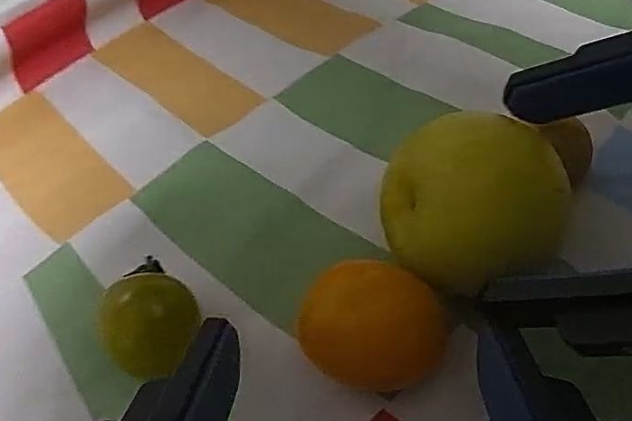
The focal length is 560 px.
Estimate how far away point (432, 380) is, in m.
0.134
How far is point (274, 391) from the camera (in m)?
0.134
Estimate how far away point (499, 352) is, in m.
0.104
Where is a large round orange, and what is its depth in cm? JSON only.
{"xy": [373, 323], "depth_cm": 12.0}
